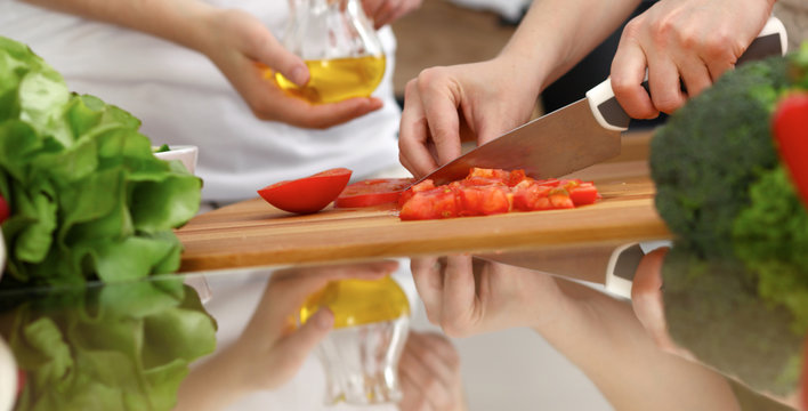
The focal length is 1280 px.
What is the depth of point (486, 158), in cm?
94.7
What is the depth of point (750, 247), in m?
0.657
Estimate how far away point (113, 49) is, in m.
1.181
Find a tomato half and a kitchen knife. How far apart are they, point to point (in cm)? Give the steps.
Tomato half: at (307, 191), depth ~ 93.8 cm
Kitchen knife: at (575, 129), depth ~ 92.7 cm
Offset in the image plane ~ 20.0 cm
Depth offset = 93.8 - 92.7 = 1.1 cm
Distance = sqrt(offset in the image plane**2 + depth offset**2) = sqrt(20.0**2 + 1.1**2) = 20.0 cm
